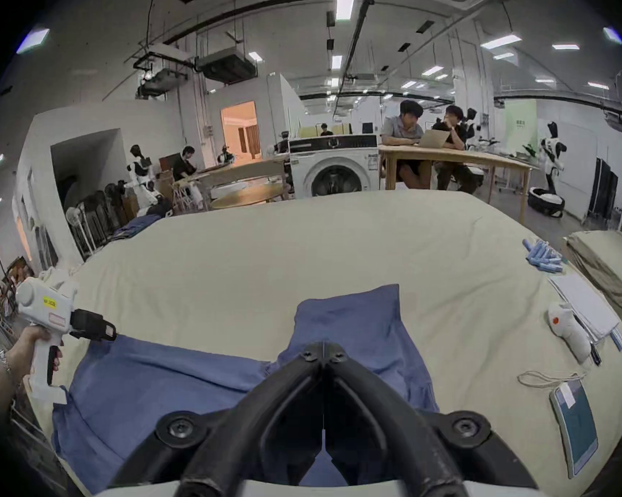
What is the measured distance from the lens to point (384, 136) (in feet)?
5.885

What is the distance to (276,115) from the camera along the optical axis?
5.246m

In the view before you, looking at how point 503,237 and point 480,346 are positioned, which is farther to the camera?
point 503,237

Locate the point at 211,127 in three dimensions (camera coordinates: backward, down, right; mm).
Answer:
(-5276, -3766, -3141)

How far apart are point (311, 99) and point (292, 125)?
193.7 cm

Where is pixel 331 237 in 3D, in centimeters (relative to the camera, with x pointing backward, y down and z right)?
(-54.3, -3.0, 5.5)

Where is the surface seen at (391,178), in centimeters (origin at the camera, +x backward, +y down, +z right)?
(-132.8, -49.8, 56.0)

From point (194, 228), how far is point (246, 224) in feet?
0.860

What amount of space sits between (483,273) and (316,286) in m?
0.350

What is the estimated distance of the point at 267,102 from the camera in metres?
5.025

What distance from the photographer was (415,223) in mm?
562

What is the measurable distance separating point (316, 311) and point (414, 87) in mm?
10005

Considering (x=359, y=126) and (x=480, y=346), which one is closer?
(x=480, y=346)

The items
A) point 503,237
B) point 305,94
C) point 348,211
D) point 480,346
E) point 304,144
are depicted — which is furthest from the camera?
point 305,94

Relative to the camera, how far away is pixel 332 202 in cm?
82.2

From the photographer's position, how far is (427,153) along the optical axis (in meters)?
1.169

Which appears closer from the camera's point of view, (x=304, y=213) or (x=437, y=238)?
(x=437, y=238)

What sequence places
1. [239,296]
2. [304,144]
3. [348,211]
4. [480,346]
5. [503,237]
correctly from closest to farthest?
[480,346]
[239,296]
[503,237]
[348,211]
[304,144]

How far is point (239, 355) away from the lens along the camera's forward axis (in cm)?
25.6

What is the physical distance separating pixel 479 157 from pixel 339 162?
43.17 inches

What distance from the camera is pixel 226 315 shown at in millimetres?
329

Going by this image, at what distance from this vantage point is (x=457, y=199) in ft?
2.438

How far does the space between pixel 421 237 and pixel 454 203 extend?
1.313ft
